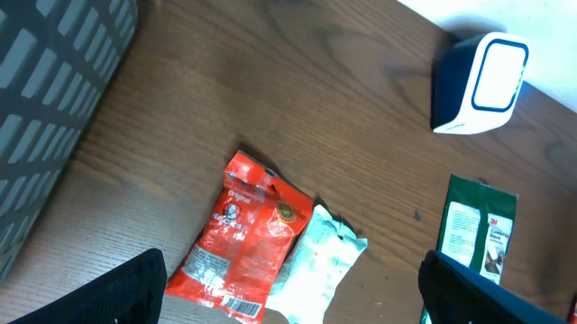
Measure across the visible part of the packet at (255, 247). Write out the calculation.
True size ≈ 9.0 cm
Edge pixels: (208, 224), (283, 261)
Apparent size = √((283 - 208)² + (261 - 224)²) = 84 px
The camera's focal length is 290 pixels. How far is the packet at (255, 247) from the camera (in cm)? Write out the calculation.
Depth = focal length × true size / apparent size = 290 × 9.0 / 84 = 31.1 cm
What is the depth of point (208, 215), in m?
0.326
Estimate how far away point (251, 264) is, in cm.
30.7
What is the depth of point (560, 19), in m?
0.359
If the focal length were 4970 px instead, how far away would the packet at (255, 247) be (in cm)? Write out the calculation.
Depth = focal length × true size / apparent size = 4970 × 9.0 / 84 = 532.5 cm
